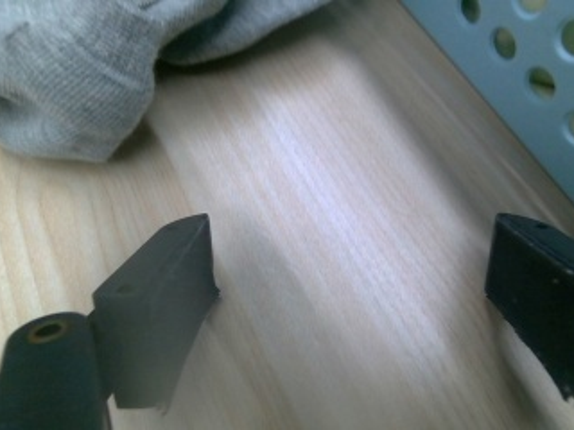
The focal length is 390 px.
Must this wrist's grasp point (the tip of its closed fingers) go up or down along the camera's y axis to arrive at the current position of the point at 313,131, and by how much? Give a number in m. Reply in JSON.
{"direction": "up", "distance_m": 0.032}

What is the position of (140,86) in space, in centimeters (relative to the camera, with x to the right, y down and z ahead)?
(-3.9, -3.5, 10.9)

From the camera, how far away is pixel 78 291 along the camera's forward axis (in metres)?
0.11

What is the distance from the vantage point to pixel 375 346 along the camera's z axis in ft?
0.32

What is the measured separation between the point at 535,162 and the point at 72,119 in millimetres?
130

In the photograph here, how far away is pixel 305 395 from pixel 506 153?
89mm

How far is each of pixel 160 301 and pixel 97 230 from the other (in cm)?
6.1

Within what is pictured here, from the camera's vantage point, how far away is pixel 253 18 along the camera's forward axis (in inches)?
4.75

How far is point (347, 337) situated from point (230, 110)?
0.08m

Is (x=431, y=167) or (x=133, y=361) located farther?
(x=431, y=167)

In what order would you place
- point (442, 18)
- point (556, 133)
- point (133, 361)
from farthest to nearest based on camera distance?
point (442, 18)
point (556, 133)
point (133, 361)

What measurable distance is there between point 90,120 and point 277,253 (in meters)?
0.06

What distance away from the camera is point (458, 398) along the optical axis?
0.09 metres

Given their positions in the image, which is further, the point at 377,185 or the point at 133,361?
the point at 377,185

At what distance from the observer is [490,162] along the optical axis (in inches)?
4.38

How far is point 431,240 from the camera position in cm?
10.5

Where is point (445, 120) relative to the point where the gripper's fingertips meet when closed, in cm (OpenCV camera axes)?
(3.2, -3.6, 0.6)

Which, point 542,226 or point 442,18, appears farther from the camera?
point 442,18

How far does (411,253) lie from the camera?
10.5 cm

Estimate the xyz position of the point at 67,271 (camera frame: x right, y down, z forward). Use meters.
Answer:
(-0.060, 0.016, 0.112)

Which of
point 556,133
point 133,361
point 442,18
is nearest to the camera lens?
point 133,361

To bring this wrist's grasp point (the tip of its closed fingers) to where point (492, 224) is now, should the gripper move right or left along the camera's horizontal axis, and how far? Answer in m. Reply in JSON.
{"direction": "right", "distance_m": 0.040}

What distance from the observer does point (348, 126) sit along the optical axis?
121 mm

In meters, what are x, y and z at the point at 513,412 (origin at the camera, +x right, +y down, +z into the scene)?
(0.054, 0.047, 0.088)

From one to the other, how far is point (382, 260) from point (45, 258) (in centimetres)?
9.4

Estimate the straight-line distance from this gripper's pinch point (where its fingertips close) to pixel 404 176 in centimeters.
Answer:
2.5

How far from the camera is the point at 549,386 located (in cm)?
9.0
